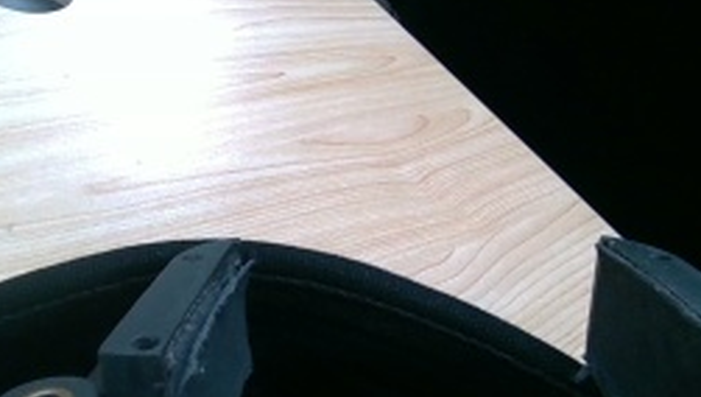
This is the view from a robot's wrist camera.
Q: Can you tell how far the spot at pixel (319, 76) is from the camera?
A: 388 mm.
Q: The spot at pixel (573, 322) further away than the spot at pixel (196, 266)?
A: Yes.
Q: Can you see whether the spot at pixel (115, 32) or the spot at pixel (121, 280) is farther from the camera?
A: The spot at pixel (115, 32).
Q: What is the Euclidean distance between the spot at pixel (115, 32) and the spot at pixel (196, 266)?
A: 295 mm.
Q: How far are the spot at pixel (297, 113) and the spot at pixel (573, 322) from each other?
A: 189 mm.
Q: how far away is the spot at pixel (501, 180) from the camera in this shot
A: 376 mm.
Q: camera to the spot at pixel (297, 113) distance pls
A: 352 mm.
